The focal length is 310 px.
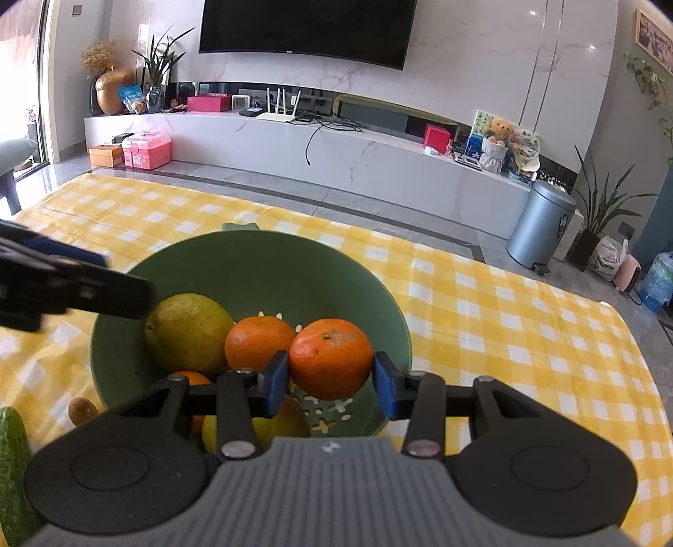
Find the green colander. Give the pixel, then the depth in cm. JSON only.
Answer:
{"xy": [252, 269], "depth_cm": 25.6}

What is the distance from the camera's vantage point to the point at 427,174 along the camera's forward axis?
4.742ft

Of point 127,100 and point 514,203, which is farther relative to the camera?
point 127,100

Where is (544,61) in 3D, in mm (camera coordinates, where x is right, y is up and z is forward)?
(1150, 1200, 1084)

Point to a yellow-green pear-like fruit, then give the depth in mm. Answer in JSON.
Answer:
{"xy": [187, 334], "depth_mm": 187}

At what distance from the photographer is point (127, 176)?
1.495 metres

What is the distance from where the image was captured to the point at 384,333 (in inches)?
8.17

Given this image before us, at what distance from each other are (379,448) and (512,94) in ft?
6.160

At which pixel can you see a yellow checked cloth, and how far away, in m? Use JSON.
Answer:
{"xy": [504, 328], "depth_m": 0.326}

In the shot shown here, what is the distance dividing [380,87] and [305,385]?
5.732 feet

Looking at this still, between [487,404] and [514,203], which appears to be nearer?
[487,404]

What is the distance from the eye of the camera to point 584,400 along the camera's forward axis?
249 millimetres

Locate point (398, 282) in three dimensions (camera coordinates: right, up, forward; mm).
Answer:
(76, 1, 363)

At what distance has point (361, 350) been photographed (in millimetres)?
134

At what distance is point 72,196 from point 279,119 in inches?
50.78

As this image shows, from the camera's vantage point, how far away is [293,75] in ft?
4.948

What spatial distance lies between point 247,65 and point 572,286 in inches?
86.39

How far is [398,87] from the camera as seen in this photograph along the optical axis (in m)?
1.434

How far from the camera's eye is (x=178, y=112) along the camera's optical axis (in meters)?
1.558

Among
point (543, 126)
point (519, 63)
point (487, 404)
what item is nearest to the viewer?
point (487, 404)
